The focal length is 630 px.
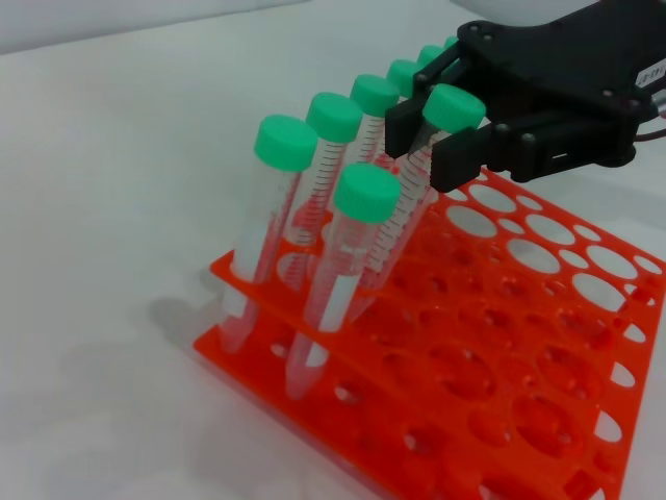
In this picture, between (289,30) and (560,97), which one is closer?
(560,97)

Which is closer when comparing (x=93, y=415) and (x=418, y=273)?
(x=93, y=415)

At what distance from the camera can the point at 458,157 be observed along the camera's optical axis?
22.3 centimetres

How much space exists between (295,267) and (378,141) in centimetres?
7.2

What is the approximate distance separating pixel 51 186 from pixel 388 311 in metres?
0.196

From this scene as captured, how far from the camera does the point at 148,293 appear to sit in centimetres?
30.2

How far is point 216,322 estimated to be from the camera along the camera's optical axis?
0.987 feet

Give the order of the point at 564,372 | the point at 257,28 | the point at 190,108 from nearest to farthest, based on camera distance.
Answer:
the point at 564,372, the point at 190,108, the point at 257,28

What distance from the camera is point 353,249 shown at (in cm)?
22.7

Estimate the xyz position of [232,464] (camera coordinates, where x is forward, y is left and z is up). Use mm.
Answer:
(246, 36, -81)

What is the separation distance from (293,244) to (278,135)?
0.063 meters

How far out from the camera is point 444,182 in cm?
22.8

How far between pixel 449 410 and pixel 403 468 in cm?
3.4

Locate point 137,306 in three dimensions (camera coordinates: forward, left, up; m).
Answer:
(0.294, 0.087, -0.025)

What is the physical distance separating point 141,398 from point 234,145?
0.713ft

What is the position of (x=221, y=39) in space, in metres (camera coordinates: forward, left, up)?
(0.562, 0.092, 0.189)

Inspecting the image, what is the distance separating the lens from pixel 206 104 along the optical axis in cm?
46.2

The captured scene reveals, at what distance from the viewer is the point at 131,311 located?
0.953 feet

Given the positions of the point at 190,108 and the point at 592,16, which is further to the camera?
the point at 190,108

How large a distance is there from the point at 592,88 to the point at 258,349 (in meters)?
0.168

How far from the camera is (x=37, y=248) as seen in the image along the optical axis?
0.304 m

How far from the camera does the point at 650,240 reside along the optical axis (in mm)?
504

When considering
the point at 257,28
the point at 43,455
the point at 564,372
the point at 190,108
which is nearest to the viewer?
the point at 43,455
